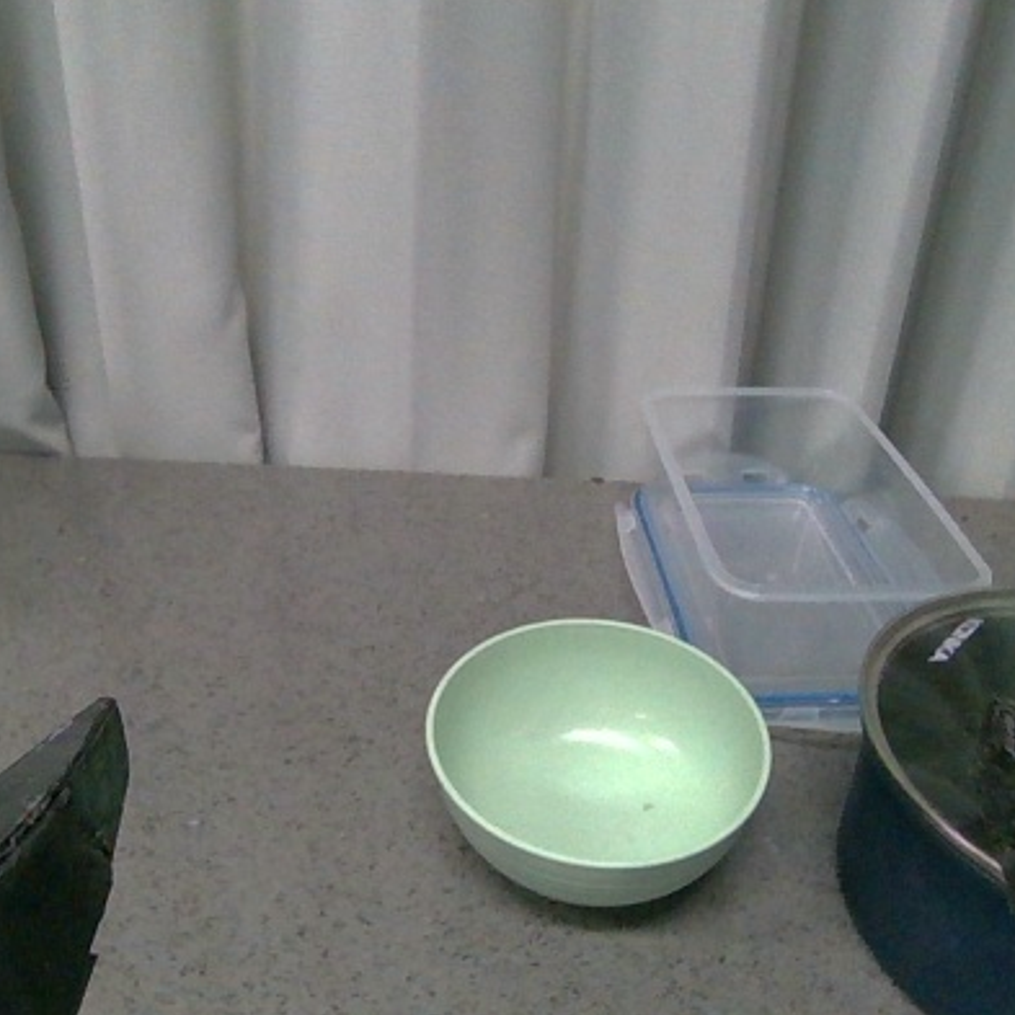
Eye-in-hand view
farther from camera: the green bowl near (600, 755) or the dark pot near (897, 897)? Answer: green bowl
how wide would u say the green bowl near (600, 755) is
[centimetres] Number only. Answer: 13.1
